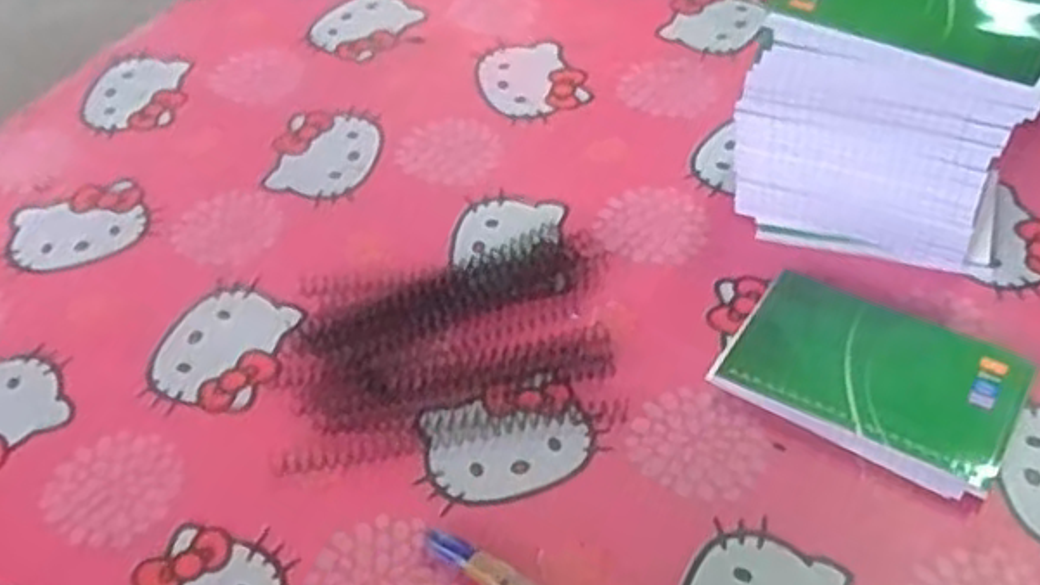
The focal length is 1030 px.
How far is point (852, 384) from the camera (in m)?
0.502
